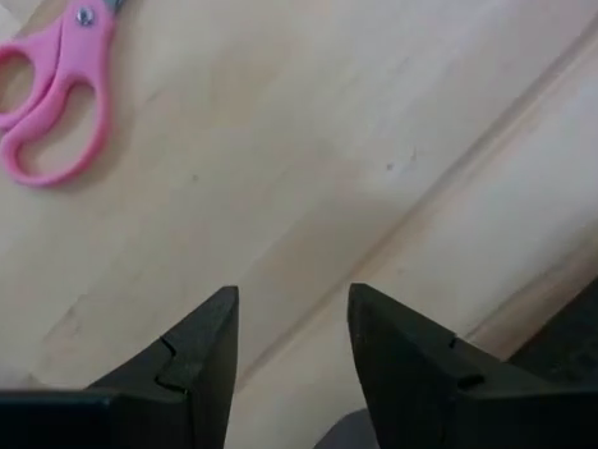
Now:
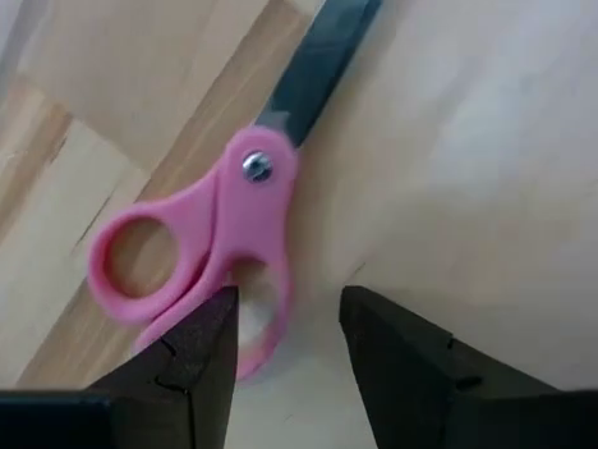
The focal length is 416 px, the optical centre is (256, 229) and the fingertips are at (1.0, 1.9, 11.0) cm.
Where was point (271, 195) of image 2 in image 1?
[95, 35]
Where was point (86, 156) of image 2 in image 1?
out of view
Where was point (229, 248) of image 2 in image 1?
[68, 70]
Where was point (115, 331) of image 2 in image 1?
out of view
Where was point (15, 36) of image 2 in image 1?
out of view
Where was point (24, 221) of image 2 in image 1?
out of view
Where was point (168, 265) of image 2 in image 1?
[28, 91]
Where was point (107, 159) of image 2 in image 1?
out of view
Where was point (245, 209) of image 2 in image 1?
[79, 44]
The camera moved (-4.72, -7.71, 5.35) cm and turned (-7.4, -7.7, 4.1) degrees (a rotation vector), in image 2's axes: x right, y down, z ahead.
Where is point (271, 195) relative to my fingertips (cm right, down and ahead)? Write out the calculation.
In image 1: (95, 35)
Lens distortion: small
Without the rotation = (95, 35) rotated by (7.4, 7.7, -4.1) degrees = (132, -13)
Shift in y = -13 - 195 = -208 px
Pixels from centre = -13 - 229 = -242 px
Depth = (focal length * move down - pixels from centre * move ahead) / shift = (416 * (-7.71) - (-242) * 5.35) / (-208) = (-3207.36 - (-1294.7)) / (-208) = -1912.66 / (-208) = 9.2 cm
Right of the camera = (x - centre x) * depth / focal length = (271 - 256) * 9.2 / 416 = 0.3 cm
Down from the camera = (y - centre y) * depth / focal length = (195 - 229) * 9.2 / 416 = -0.8 cm
Offset = (right, down, depth) - fingertips = (0.3, -0.8, 9.2) - (1.0, 1.9, 11.0) = (-0.7, -2.7, -1.8) cm
If I closed now, would that point be between the fingertips? no
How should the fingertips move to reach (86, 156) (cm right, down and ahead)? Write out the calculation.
In image 1: out of view, so can't triangulate
Estimated depth ~ 10.1 cm
Right of the camera = (x - centre x) * depth / focal length = (86 - 256) * 10.1 / 416 = -4.1 cm
Down from the camera = (y - centre y) * depth / focal length = (156 - 229) * 10.1 / 416 = -1.8 cm
Offset = (right, down, depth) - fingertips = (-4.1, -1.8, 10.1) - (1.0, 1.9, 11.0) = (-5.1, -3.7, -0.9) cm
If I closed now, would that point be between the fingertips? no
